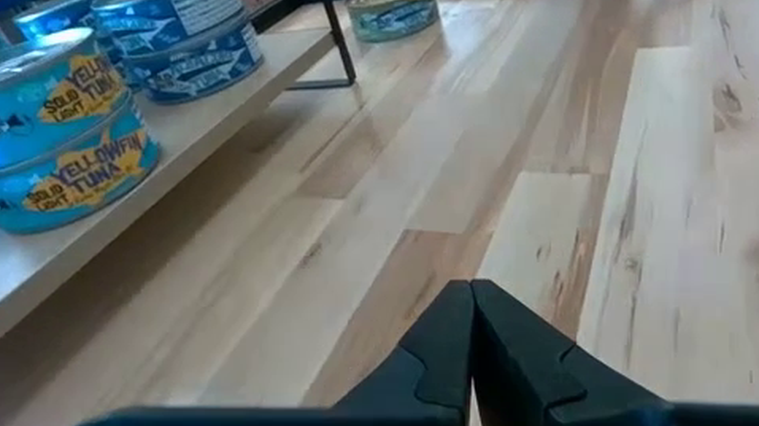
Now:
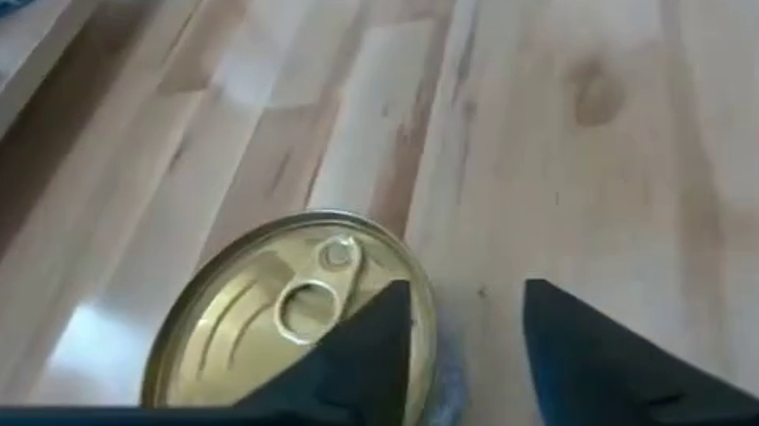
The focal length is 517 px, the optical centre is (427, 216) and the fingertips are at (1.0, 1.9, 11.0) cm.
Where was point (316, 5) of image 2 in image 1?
[464, 144]
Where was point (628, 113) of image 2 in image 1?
out of view
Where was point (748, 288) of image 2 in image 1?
out of view
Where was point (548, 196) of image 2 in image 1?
[740, 378]
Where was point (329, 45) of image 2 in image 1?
[477, 181]
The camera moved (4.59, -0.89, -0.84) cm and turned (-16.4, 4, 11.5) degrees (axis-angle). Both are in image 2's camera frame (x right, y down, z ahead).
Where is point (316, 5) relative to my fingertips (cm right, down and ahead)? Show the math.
Match in image 1: (464, 144)
Lens distortion: small
With the camera's turn undone = (464, 144) rotated by (16.4, -4, -11.5) degrees = (397, -19)
Disparity in x = 397 - 316 = 81 px
Pixels from centre = 397 - 427 = -30 px
Depth = (focal length · move right - pixels from centre · move ahead) / disparity = (517 · 4.59 - (-30) · (-0.84)) / 81 = (2373.03 - 25.2) / 81 = 2347.83 / 81 = 29.0 cm
Right of the camera = (x - centre x) · depth / focal length = (316 - 427) · 29.0 / 517 = -6.2 cm
Down from the camera = (y - centre y) · depth / focal length = (5 - 216) · 29.0 / 517 = -11.8 cm
Offset = (right, down, depth) - fingertips = (-6.2, -11.8, 29.0) - (1.0, 1.9, 11.0) = (-7.2, -13.7, 18.0) cm
Would the fingertips close on that exact spot? no
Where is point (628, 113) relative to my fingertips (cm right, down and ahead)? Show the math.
Match in image 1: out of view, so can't triangulate
Estimated depth ≈ 18.1 cm
Right of the camera = (x - centre x) · depth / focal length = (628 - 427) · 18.1 / 517 = 7.0 cm
Down from the camera = (y - centre y) · depth / focal length = (113 - 216) · 18.1 / 517 = -3.6 cm
Offset = (right, down, depth) - fingertips = (7.0, -3.6, 18.1) - (1.0, 1.9, 11.0) = (6.0, -5.5, 7.1) cm
Would the fingertips close on that exact spot? no
